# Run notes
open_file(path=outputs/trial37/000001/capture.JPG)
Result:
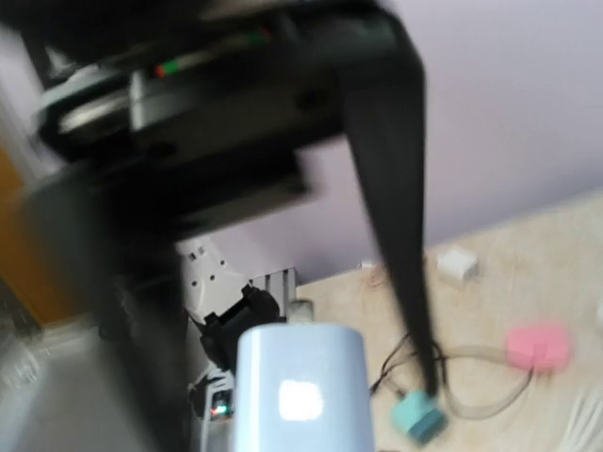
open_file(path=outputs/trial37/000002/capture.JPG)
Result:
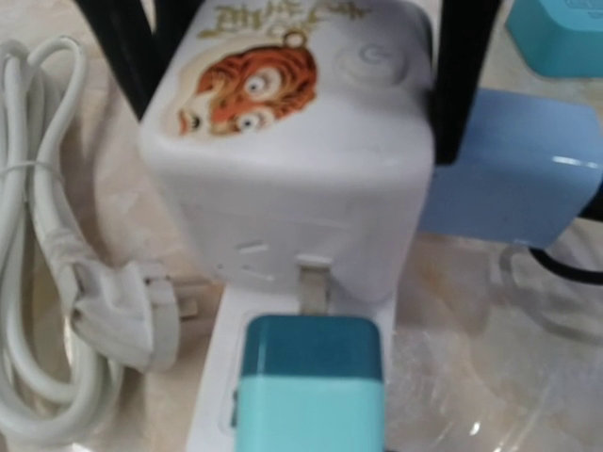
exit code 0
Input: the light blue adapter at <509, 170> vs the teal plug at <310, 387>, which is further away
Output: light blue adapter
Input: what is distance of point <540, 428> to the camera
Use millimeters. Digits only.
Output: 140
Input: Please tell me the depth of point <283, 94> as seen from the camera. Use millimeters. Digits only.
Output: 87
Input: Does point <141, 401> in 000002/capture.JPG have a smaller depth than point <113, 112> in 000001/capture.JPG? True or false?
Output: false
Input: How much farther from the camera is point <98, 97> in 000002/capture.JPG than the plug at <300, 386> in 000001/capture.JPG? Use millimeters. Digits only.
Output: 129
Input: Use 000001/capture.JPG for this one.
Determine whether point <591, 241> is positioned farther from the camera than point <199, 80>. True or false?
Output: true
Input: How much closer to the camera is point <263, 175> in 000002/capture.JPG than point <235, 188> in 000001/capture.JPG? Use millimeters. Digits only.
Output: 63
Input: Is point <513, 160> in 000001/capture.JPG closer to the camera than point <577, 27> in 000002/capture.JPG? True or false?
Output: false
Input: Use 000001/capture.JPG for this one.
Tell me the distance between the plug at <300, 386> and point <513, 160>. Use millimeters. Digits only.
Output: 683
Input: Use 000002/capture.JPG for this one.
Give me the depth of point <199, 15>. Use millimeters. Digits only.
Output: 102
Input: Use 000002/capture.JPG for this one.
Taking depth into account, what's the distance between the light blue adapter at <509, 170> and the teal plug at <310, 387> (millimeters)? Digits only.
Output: 66
